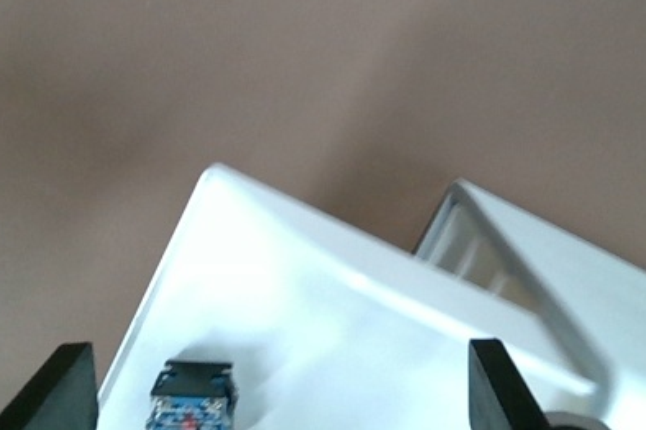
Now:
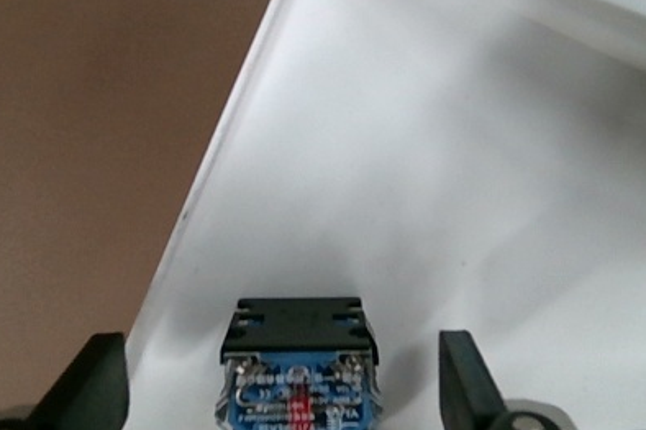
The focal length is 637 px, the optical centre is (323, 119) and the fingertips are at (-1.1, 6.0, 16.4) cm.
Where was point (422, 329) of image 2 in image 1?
[266, 381]
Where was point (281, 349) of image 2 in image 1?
[180, 395]
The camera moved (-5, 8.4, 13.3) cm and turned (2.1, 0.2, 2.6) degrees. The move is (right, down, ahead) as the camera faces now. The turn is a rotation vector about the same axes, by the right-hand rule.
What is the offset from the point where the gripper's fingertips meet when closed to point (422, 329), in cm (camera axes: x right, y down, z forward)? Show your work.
Match in image 1: (266, 381)
Lens distortion: small
With the camera's turn undone = (266, 381) rotated by (-2.1, -0.2, -2.6) degrees = (276, 411)
Shift in x = 276 - 422 = -146 px
Pixels from centre = 276 - 323 = -47 px
Depth = (focal length * move right - pixels from centre * move ahead) / shift = (637 * (-5) - (-47) * 13.3) / (-146) = (-3185 - (-625.1)) / (-146) = -2559.9 / (-146) = 17.5 cm
Right of the camera = (x - centre x) * depth / focal length = (422 - 323) * 17.5 / 637 = 2.7 cm
Down from the camera = (y - centre y) * depth / focal length = (329 - 119) * 17.5 / 637 = 5.8 cm
From the fingertips = (right, down, depth) - fingertips = (2.7, 5.8, 17.5) - (-1.1, 6.0, 16.4) = (3.8, -0.2, 1.1) cm
Would closing now pinch that exact spot? maybe
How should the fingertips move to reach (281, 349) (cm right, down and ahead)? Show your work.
Match in image 1: (180, 395)
Lens distortion: small
With the camera's turn undone = (180, 395) rotated by (-2.1, -0.2, -2.6) degrees = (189, 430)
Shift in x = 189 - 281 = -92 px
Pixels from centre = 189 - 323 = -134 px
Depth = (focal length * move right - pixels from centre * move ahead) / shift = (637 * (-5) - (-134) * 13.3) / (-92) = (-3185 - (-1782.2)) / (-92) = -1402.8 / (-92) = 15.2 cm
Right of the camera = (x - centre x) * depth / focal length = (281 - 323) * 15.2 / 637 = -1.0 cm
Down from the camera = (y - centre y) * depth / focal length = (349 - 119) * 15.2 / 637 = 5.5 cm
From the fingertips = (right, down, depth) - fingertips = (-1.0, 5.5, 15.2) - (-1.1, 6.0, 16.4) = (0.1, -0.5, -1.2) cm
Would closing now pinch that exact spot? yes
